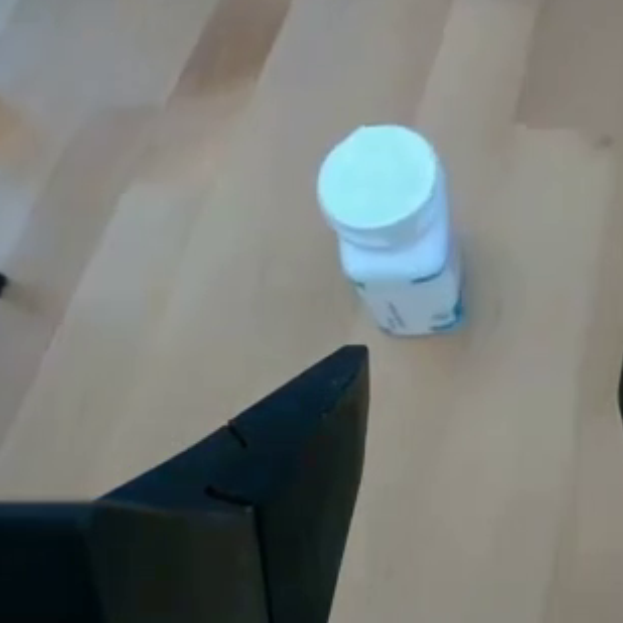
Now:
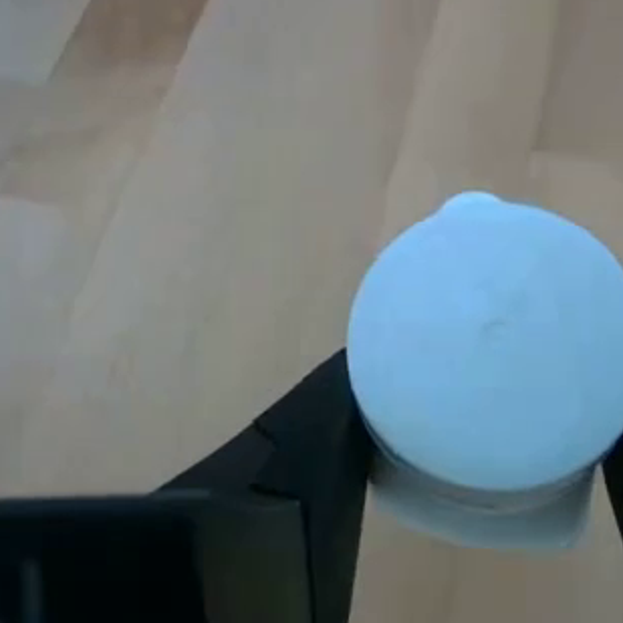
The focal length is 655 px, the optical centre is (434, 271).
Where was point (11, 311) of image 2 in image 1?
[142, 261]
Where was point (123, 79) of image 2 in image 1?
[216, 100]
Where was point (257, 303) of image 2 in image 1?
[308, 247]
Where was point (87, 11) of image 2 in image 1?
[191, 54]
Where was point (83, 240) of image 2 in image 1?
[189, 212]
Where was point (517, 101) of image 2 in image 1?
[503, 91]
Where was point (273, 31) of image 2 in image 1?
[321, 56]
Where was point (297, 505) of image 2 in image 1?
on the gripper
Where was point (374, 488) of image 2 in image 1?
on the gripper
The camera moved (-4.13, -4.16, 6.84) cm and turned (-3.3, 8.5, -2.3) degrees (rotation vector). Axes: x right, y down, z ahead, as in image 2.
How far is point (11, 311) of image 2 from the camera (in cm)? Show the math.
Same point in image 1: (142, 261)
Lens distortion: small
With the camera's turn undone = (142, 261) rotated by (3.3, -8.5, 2.3) degrees = (17, 206)
Shift in y = 206 − 311 = -105 px
Pixels from centre = 206 − 271 = -65 px
Depth = (focal length × move down − pixels from centre × move ahead) / shift = (655 × (-4.16) − (-65) × 6.84) / (-105) = (-2724.8 − (-444.6)) / (-105) = -2280.2 / (-105) = 21.7 cm
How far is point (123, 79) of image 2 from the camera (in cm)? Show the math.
Same point in image 1: (216, 100)
Lens distortion: small
With the camera's turn undone = (216, 100) rotated by (3.3, -8.5, 2.3) degrees = (105, 35)
Shift in y = 35 − 79 = -44 px
Pixels from centre = 35 − 271 = -236 px
Depth = (focal length × move down − pixels from centre × move ahead) / shift = (655 × (-4.16) − (-236) × 6.84) / (-44) = (-2724.8 − (-1614.24)) / (-44) = -1110.56 / (-44) = 25.2 cm
